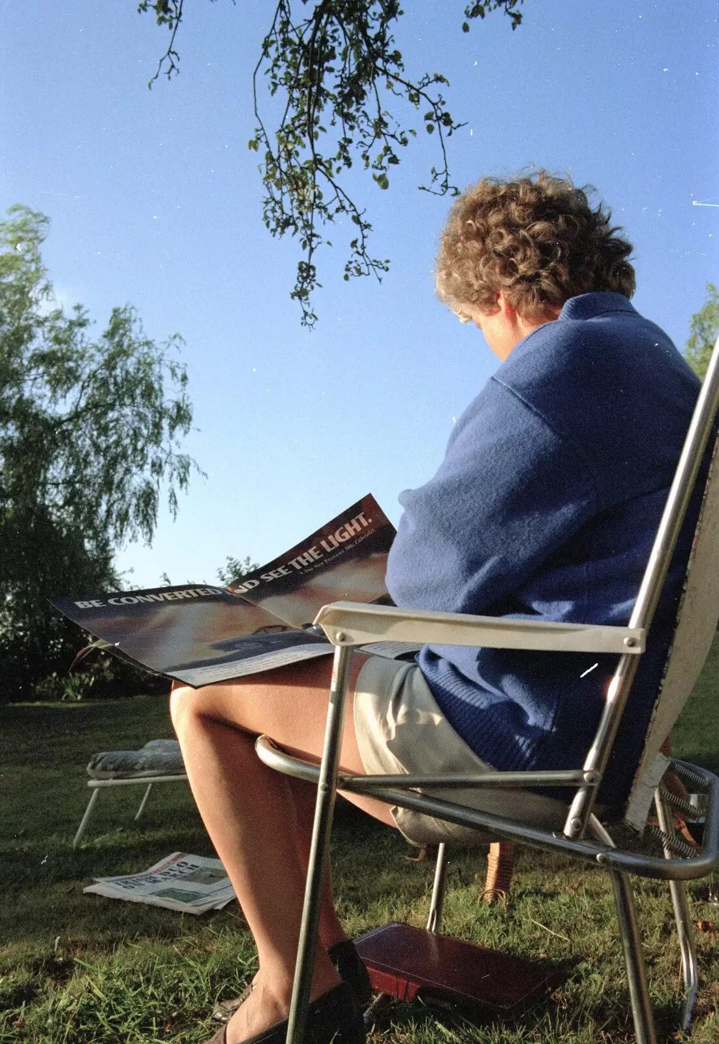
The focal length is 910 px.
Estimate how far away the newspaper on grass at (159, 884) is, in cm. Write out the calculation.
Endpoints: (99, 878), (228, 903)
True size ≈ 33.7 cm
Apparent size = √((228 − 99)² + (903 − 878)²) = 131 px
Distance from the camera = focal length × true size / apparent size = 910 × 33.7 / 131 = 234.1 cm
